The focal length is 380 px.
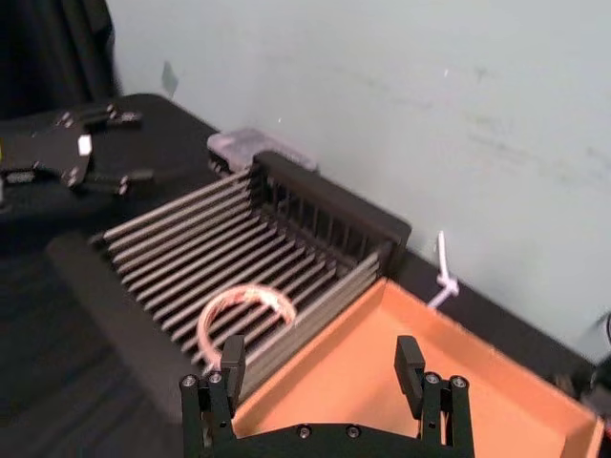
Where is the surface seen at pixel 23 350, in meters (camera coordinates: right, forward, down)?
(-0.258, 0.338, 0.106)

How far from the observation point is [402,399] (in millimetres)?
321

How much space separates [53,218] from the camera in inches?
18.96

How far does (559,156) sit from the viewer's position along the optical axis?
1.036 ft

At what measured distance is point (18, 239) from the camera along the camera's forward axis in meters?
0.45

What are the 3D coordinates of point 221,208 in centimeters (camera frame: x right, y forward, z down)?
(-10.2, 44.5, -3.1)

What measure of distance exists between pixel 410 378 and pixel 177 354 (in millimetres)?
159

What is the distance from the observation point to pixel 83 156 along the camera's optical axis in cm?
35.1

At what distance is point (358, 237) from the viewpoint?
0.41 metres

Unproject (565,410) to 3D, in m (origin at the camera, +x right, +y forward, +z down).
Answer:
(0.203, 0.293, 0.139)

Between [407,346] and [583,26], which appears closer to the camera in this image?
[407,346]

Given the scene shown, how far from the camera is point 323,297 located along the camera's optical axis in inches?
11.98

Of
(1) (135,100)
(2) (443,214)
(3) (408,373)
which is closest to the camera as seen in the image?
(3) (408,373)

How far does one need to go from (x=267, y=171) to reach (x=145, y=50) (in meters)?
0.56

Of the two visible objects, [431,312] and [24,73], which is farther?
[24,73]

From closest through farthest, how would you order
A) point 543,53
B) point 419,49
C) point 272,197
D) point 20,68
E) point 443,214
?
1. point 543,53
2. point 419,49
3. point 443,214
4. point 272,197
5. point 20,68

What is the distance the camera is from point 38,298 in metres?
0.38

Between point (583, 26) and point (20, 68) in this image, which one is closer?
point (583, 26)

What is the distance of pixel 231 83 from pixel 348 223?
1.211ft

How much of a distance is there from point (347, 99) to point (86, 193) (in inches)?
11.87

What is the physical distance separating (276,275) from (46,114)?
2.038ft

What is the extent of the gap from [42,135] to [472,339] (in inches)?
17.33

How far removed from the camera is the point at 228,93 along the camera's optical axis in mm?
636
